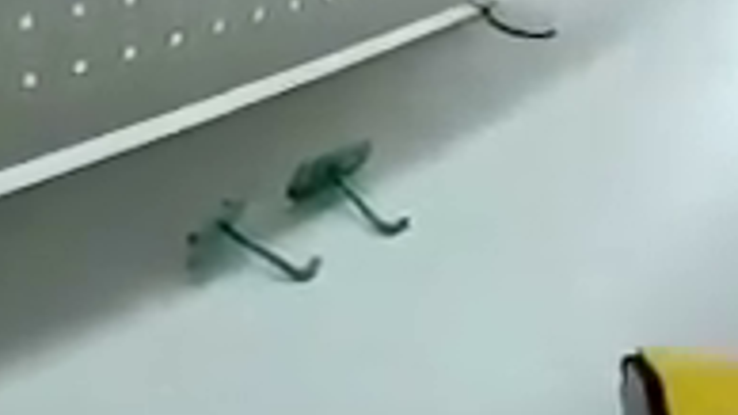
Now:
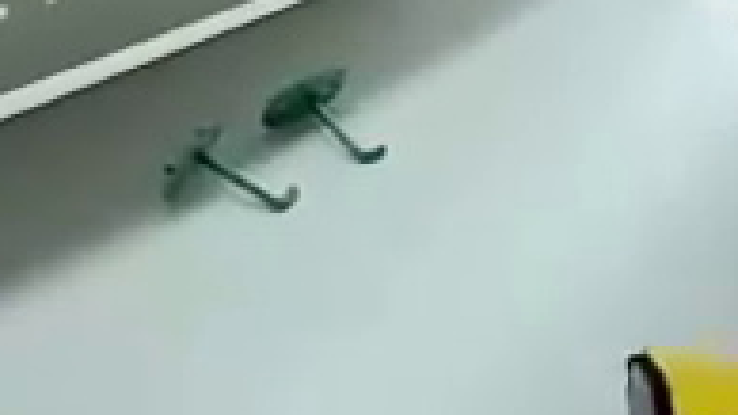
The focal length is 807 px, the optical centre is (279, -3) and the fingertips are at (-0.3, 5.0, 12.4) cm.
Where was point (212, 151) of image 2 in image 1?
[236, 222]
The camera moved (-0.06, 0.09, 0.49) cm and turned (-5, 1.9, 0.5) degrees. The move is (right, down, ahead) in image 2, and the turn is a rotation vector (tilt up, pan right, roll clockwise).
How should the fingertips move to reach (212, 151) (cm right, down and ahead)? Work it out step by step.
In image 1: (236, 222)
Lens distortion: small
With the camera's turn undone = (236, 222) rotated by (5, -1.9, -0.5) degrees = (212, 149)
Shift in y = 149 - 151 = -2 px, too small to triangulate
Depth ≈ 32.8 cm
Right of the camera = (x - centre x) · depth / focal length = (212 - 279) · 32.8 / 807 = -2.7 cm
Down from the camera = (y - centre y) · depth / focal length = (151 - (-3)) · 32.8 / 807 = 6.3 cm
From the fingertips = (right, down, depth) - fingertips = (-2.7, 6.3, 32.8) - (-0.3, 5.0, 12.4) = (-2.4, 1.3, 20.4) cm
Between the fingers? no
